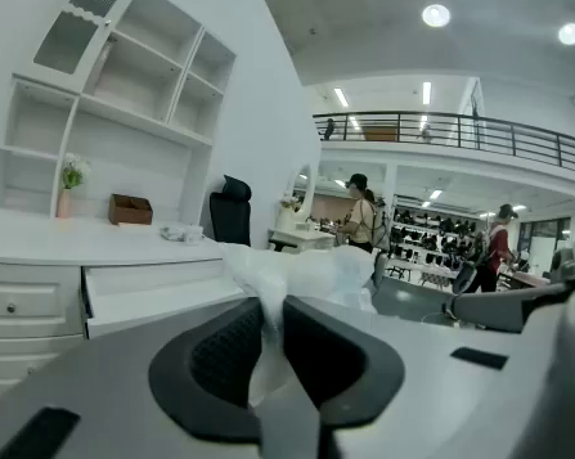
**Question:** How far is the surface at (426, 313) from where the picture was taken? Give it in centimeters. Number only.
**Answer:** 240.6

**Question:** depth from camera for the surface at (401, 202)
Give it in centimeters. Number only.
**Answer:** 459.9

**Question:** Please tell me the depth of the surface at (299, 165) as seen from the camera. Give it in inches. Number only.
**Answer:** 88.2

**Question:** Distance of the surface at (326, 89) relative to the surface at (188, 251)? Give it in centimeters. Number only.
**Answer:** 551.5

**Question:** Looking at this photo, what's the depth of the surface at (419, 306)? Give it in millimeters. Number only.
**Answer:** 2603

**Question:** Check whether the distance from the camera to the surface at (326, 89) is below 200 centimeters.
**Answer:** No

